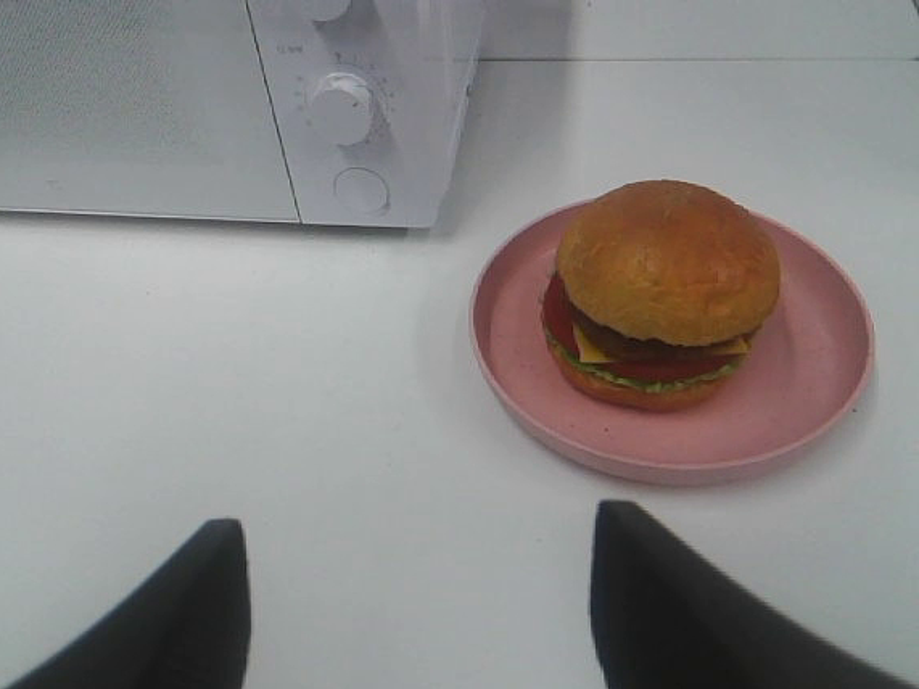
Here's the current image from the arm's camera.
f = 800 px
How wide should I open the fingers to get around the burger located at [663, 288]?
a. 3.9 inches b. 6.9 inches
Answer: a
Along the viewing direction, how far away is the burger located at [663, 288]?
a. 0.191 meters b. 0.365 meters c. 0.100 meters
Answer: b
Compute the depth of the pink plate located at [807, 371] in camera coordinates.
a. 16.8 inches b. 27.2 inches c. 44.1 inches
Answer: a
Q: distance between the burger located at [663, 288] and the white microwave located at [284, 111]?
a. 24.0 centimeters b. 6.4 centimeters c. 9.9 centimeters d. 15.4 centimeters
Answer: a
